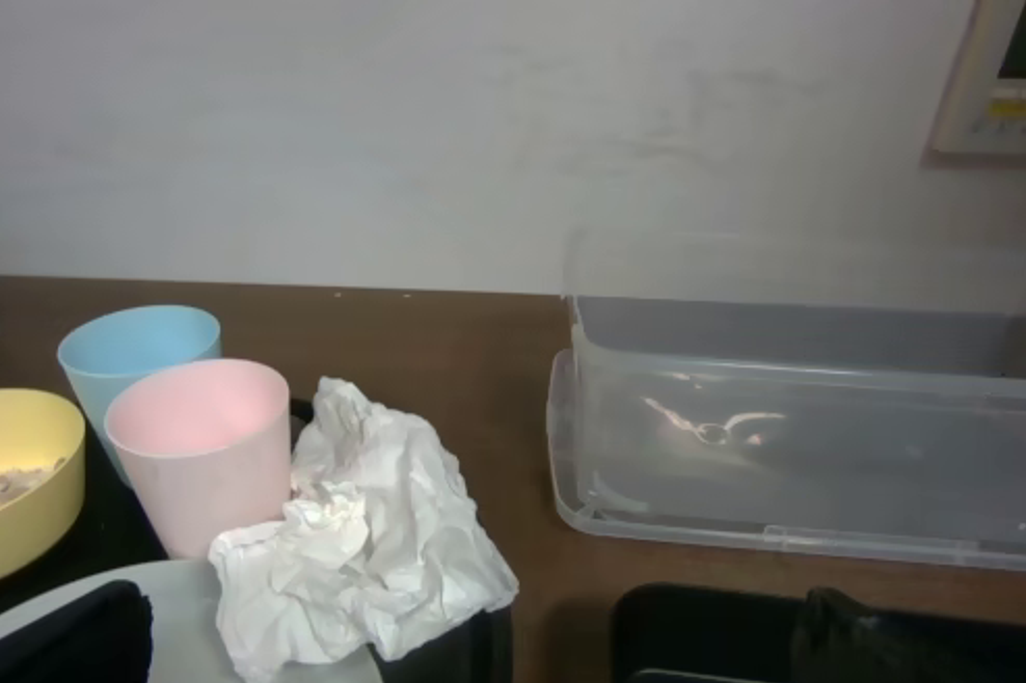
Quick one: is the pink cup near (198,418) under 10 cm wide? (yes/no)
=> yes
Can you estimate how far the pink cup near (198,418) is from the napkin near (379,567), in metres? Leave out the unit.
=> 0.127
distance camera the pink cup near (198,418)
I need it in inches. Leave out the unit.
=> 12.9
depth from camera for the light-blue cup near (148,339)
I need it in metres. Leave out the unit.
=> 0.374
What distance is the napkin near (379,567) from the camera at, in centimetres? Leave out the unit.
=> 26.4
